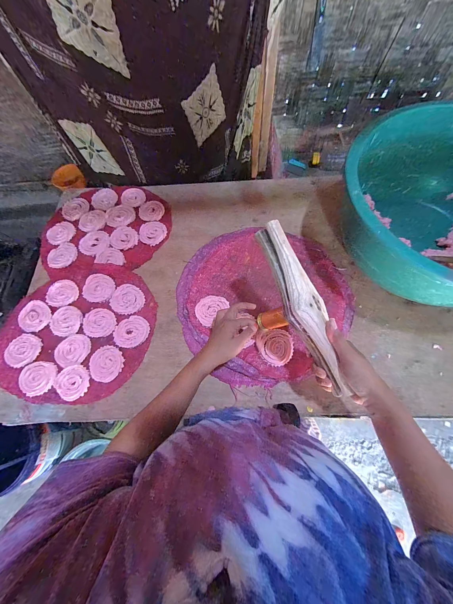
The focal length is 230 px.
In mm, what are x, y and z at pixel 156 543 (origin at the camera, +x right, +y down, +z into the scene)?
(-57, 194, 189)

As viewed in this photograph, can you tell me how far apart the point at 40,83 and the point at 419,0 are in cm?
83.1

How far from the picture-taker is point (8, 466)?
3.103 feet

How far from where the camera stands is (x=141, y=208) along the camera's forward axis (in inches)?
27.13

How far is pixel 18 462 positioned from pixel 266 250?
1315 millimetres

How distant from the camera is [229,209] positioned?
67.4 centimetres

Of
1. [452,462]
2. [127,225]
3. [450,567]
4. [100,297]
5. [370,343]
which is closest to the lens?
[450,567]

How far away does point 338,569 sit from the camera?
181 mm

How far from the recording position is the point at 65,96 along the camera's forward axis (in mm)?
534

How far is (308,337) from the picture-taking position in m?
0.37

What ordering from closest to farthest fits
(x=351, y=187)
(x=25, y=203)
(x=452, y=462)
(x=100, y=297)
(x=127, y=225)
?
(x=351, y=187)
(x=100, y=297)
(x=127, y=225)
(x=25, y=203)
(x=452, y=462)

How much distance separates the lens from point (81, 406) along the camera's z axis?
1.578ft

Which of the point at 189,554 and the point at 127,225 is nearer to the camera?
the point at 189,554

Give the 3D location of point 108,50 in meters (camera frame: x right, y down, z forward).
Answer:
(-0.233, -0.497, 0.465)

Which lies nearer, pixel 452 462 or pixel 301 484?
pixel 301 484

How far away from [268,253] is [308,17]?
588 millimetres

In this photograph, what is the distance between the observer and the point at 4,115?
0.72m

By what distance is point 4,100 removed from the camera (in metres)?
0.69

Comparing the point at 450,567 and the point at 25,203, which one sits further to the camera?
the point at 25,203

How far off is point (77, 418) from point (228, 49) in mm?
802

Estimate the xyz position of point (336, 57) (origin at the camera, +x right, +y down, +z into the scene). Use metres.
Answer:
(0.279, -0.617, 0.593)

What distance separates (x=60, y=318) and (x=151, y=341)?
0.22 m

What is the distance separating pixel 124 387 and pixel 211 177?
634 mm
